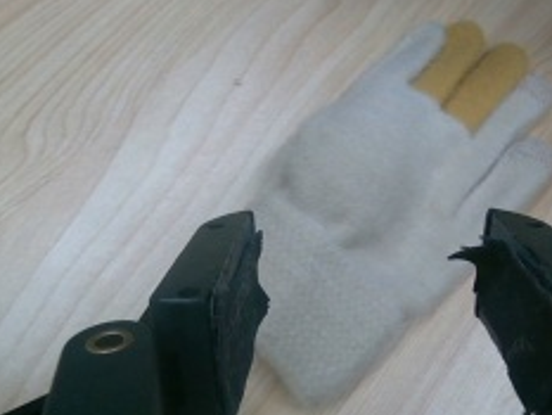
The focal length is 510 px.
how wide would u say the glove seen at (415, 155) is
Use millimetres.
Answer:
91mm.
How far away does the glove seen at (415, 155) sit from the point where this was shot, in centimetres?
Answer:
21.4cm.
